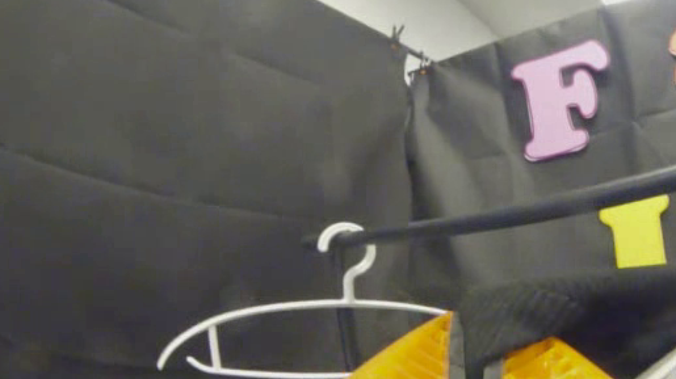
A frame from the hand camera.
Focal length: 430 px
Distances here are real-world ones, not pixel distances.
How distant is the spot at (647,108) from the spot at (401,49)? 946 mm
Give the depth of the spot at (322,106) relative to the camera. 1138 mm
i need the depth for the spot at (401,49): 1458 mm
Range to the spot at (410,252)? 1149 mm
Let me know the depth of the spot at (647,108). 747 mm
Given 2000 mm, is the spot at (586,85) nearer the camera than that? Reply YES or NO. YES
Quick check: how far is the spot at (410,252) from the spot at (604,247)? 532 mm
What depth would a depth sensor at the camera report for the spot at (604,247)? 743 mm
